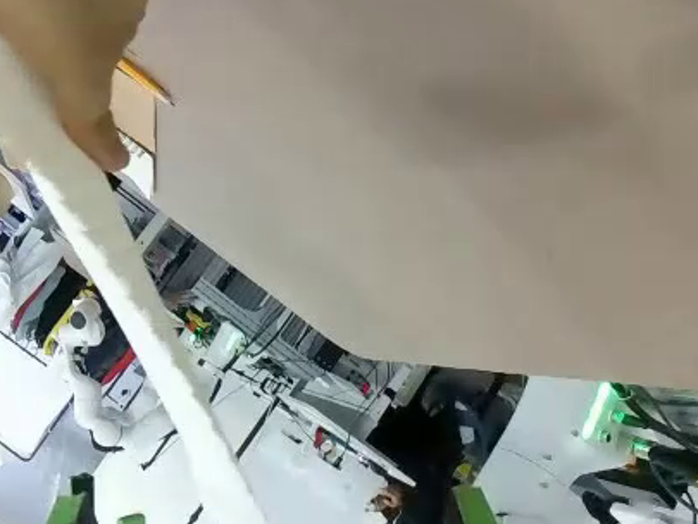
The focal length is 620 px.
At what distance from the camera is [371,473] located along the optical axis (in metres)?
2.592

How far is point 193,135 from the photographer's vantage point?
0.491 meters

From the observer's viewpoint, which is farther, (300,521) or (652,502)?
(300,521)

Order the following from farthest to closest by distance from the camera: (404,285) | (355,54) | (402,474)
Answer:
1. (402,474)
2. (404,285)
3. (355,54)

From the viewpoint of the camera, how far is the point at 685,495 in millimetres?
795

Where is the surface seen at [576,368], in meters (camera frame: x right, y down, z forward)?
(0.171, 0.075, 0.441)

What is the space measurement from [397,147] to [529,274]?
113 millimetres

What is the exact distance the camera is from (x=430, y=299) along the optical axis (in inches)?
19.81

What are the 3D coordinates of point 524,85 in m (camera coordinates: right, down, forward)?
(0.072, -0.072, 0.241)

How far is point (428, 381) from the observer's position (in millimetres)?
3208

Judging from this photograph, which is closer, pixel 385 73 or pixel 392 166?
pixel 385 73

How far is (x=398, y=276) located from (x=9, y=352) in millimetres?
4499

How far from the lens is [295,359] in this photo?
242.2 cm

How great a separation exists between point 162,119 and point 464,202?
280 mm

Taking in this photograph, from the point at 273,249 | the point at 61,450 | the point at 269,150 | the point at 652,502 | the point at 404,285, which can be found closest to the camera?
the point at 269,150

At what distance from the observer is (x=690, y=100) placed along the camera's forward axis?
0.634 feet

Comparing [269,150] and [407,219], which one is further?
[269,150]

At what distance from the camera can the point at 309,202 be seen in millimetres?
483

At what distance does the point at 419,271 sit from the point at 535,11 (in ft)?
0.927

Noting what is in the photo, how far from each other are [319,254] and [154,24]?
0.893 feet

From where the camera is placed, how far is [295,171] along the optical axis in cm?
44.8

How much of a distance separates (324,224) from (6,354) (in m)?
4.478

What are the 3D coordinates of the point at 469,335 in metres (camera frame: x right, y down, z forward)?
(0.102, 0.060, 0.519)
